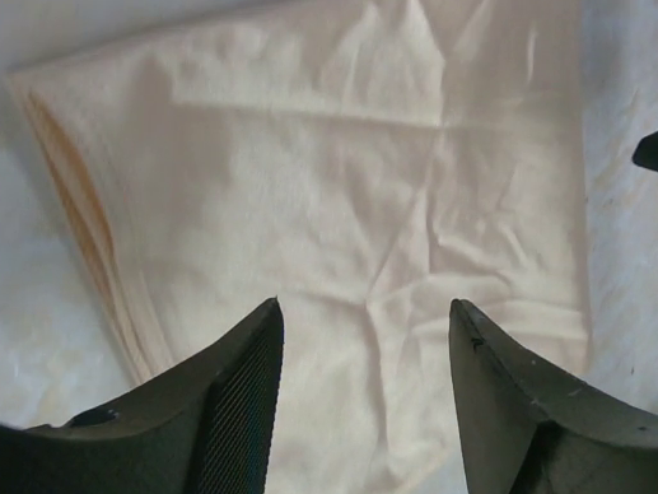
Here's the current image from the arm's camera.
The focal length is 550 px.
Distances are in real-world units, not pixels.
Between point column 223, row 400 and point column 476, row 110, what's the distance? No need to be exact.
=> 0.21 metres
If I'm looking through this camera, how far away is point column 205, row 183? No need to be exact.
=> 0.19 metres
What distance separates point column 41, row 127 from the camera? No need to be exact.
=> 0.16 metres
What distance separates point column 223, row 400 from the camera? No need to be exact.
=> 0.09 metres
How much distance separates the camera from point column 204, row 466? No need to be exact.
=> 0.08 metres
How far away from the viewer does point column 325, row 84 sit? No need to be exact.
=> 0.20 metres
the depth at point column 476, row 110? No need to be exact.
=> 0.25 metres
